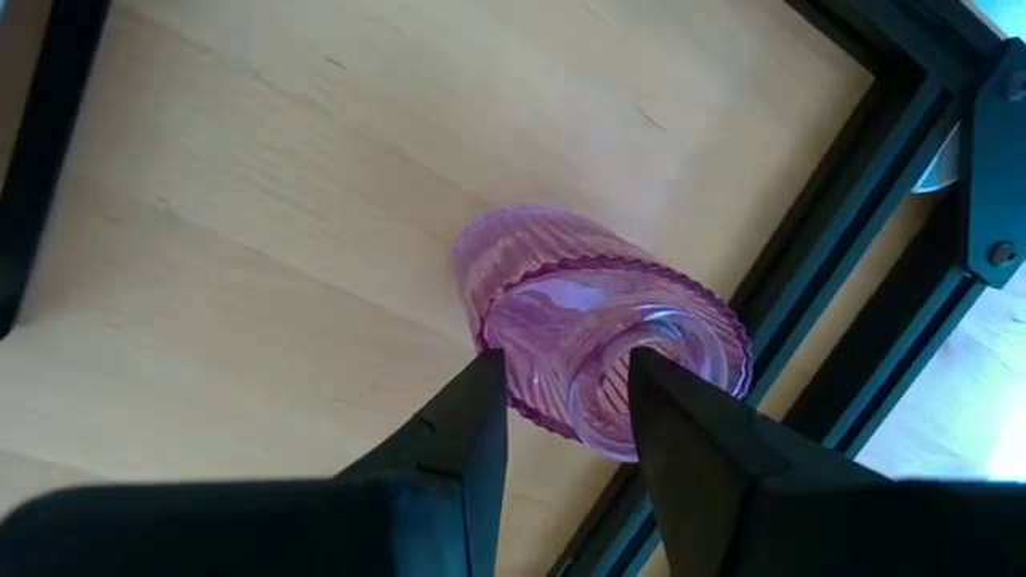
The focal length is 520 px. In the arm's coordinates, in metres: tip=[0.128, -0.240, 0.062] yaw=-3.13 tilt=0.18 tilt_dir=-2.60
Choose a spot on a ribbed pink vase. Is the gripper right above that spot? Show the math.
Ribbed pink vase: at (574, 298)
Spot straight below the gripper: (562, 378)
Error right in the picture ≈ 0.003 m
Error up in the picture ≈ 0.016 m
Picture right, in the arm's axes = (cos(yaw), sin(yaw)) = (cos(-3.13), sin(-3.13)) = (-1.000, -0.012)
Picture up, in the arm's axes = (-sin(yaw), cos(yaw)) = (0.012, -1.000)
Move = error right × picture right + error up × picture up = 0.003 × (-1.000, -0.012) + 0.016 × (0.012, -1.000) = (-0.003, -0.016) m
Goal = tip + move = (0.128, -0.240) + (-0.003, -0.016) = (0.125, -0.256) m
Distance to move = √((-0.003)² + (-0.016)²) = 0.016 m
Lined up (within 0.02 m)? 0.016 < 0.02, so yes
